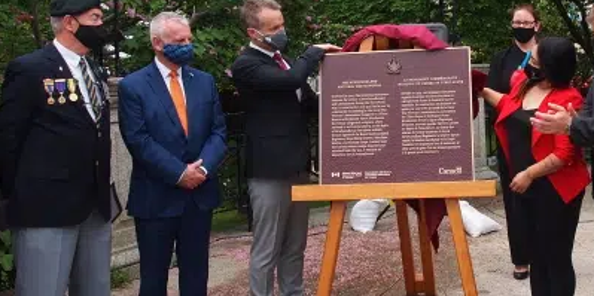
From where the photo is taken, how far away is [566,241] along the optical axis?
4.42 meters

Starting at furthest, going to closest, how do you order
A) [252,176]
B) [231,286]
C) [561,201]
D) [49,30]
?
[49,30]
[231,286]
[252,176]
[561,201]

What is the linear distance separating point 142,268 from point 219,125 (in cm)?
91

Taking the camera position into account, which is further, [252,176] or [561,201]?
[252,176]

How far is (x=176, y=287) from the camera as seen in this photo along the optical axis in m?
6.62

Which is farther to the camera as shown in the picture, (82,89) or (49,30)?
(49,30)

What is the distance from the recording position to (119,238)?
718 cm

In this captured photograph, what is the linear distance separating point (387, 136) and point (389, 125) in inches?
2.3

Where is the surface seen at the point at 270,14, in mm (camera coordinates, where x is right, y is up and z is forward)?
(-149, 770, 4931)

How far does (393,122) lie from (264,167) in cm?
85

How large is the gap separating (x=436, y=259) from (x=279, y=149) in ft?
8.40

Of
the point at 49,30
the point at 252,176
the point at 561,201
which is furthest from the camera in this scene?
the point at 49,30

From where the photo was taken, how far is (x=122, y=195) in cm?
730

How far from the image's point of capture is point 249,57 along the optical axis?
493 cm

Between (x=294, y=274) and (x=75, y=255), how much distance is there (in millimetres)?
1327

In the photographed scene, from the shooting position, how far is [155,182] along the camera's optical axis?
4814mm

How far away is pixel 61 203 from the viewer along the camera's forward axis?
4.36 meters

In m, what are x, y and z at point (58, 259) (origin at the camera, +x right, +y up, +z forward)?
(-1.17, -0.55, 4.42)

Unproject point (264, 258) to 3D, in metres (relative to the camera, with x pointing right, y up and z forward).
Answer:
(-0.19, -0.65, 5.09)

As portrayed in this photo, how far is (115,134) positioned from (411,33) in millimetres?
3301

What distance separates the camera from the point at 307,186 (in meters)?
4.64

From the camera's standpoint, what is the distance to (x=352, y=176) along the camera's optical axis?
4654mm

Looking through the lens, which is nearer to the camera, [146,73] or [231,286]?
[146,73]
